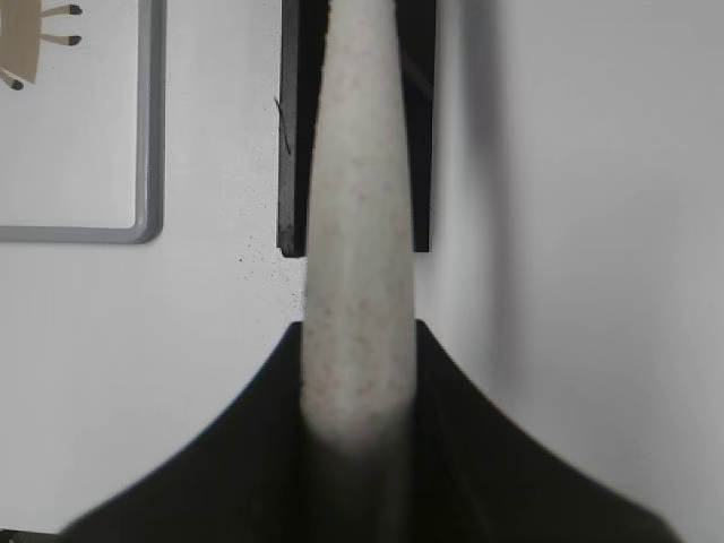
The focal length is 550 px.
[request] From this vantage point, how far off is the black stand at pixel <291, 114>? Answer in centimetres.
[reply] The camera sees the black stand at pixel <291, 114> at a depth of 15.6 cm.
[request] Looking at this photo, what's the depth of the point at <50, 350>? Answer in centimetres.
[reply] From where the picture was taken, the point at <50, 350> is about 30.3 cm away.
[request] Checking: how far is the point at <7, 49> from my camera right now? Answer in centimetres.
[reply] From the lens, the point at <7, 49> is about 29.5 cm away.
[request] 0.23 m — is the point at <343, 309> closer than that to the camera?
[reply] yes
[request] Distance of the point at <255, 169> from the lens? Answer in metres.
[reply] The depth of the point at <255, 169> is 0.292 m.
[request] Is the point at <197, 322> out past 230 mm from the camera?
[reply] yes
